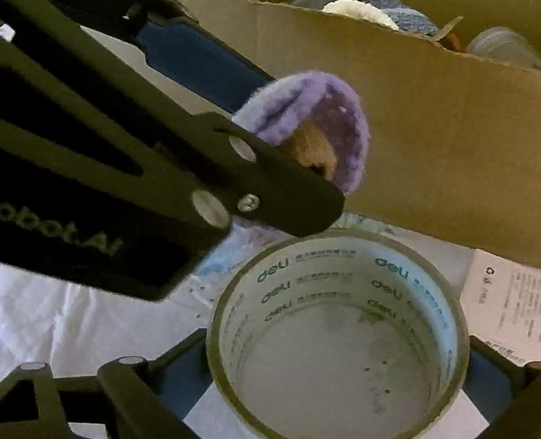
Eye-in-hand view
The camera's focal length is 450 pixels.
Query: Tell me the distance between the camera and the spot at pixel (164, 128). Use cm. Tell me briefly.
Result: Approximately 6.9 cm.
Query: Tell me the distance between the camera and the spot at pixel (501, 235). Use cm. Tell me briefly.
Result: Approximately 18.8 cm.
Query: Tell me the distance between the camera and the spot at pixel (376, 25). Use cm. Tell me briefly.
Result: Approximately 14.0 cm.
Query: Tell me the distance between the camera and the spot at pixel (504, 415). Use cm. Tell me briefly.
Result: Approximately 6.7 cm.
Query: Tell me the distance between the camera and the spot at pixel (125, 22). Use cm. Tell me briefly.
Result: Approximately 12.2 cm.
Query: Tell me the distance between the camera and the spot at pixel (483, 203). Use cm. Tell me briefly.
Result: Approximately 17.9 cm.
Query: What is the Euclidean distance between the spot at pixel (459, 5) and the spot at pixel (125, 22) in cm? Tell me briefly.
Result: I'd say 28.7 cm.
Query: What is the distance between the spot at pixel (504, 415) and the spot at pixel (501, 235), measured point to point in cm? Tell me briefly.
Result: Looks like 14.0 cm.
